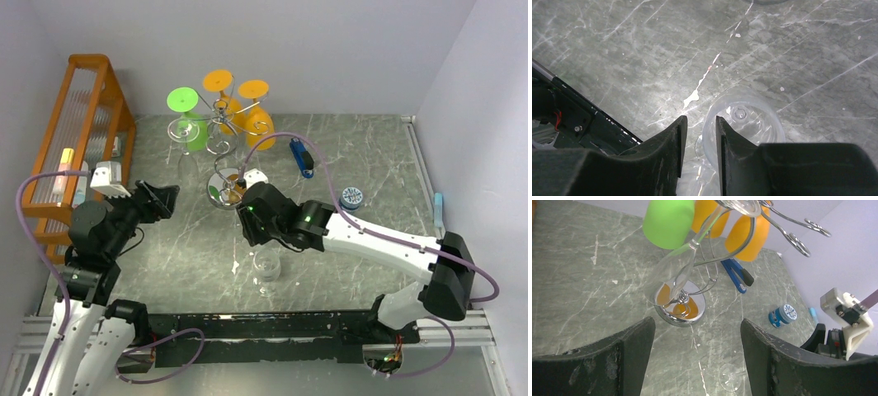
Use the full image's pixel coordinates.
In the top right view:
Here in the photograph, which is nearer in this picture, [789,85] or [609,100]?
[789,85]

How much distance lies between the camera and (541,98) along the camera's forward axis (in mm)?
312

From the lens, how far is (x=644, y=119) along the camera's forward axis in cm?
33.0

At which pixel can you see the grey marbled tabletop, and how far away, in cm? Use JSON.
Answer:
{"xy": [634, 49], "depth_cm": 31.9}

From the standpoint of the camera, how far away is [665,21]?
30.4 cm

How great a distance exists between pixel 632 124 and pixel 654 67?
11.7 centimetres

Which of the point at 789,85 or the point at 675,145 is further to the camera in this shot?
the point at 789,85

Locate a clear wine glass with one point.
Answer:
(744, 118)

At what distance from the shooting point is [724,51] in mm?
293

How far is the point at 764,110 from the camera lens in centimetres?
29.1

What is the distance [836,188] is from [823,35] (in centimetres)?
30.3

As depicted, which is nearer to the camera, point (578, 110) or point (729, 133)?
point (729, 133)

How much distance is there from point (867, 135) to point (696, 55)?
0.979 ft

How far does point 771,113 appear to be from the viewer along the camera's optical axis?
29.0cm

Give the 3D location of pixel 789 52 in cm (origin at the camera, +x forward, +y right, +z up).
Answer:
(27.6, 12.8, 6.9)

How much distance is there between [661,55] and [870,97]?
338 mm

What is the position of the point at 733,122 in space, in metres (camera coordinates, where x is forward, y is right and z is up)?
(0.300, 0.043, -0.042)

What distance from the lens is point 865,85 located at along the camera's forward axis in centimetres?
26.4

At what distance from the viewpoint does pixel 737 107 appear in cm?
29.7
